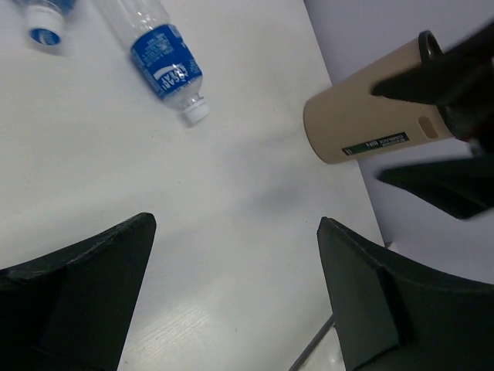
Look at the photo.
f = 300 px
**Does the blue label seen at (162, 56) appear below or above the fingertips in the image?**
above

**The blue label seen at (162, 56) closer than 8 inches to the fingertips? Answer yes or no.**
no

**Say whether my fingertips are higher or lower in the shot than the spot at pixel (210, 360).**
higher

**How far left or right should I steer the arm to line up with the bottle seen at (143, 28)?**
4.5 inches to the left

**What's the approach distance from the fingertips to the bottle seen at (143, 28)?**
approx. 10.9 inches

